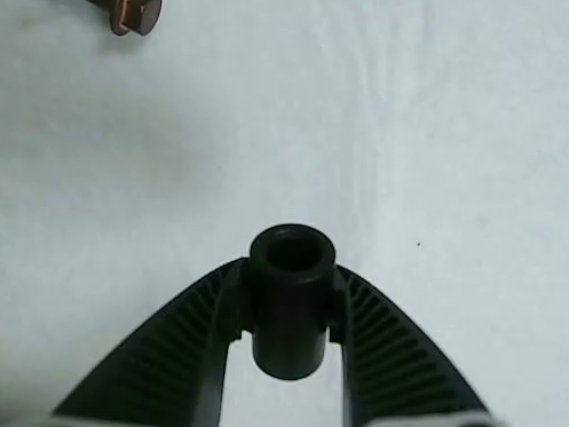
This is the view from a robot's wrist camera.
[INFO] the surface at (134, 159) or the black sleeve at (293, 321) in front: the black sleeve at (293, 321)
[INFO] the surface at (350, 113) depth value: 181 mm
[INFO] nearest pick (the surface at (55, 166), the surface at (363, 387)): the surface at (363, 387)
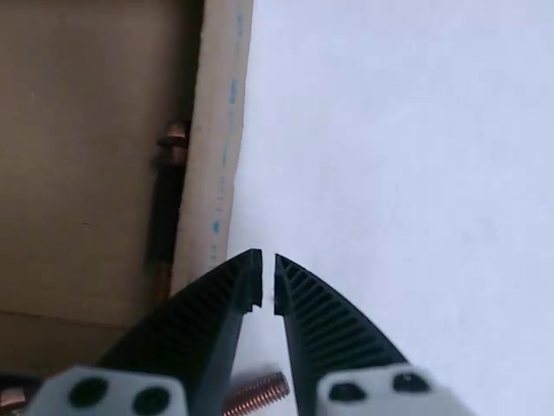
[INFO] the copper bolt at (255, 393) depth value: 154 mm
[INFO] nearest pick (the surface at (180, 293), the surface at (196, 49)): the surface at (180, 293)
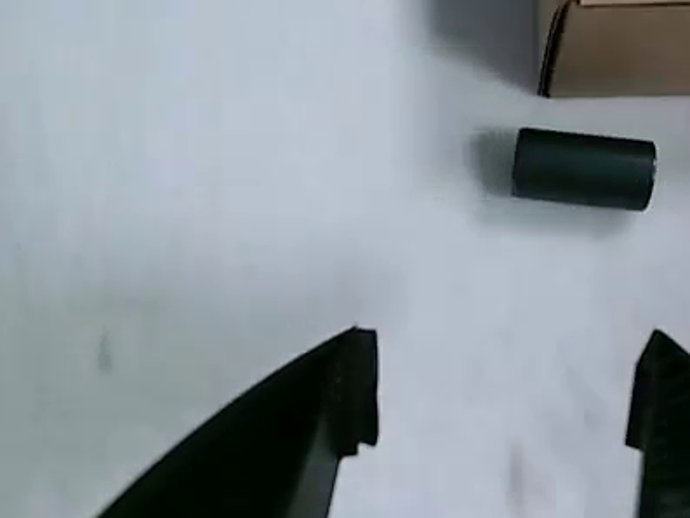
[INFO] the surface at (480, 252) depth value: 204 mm
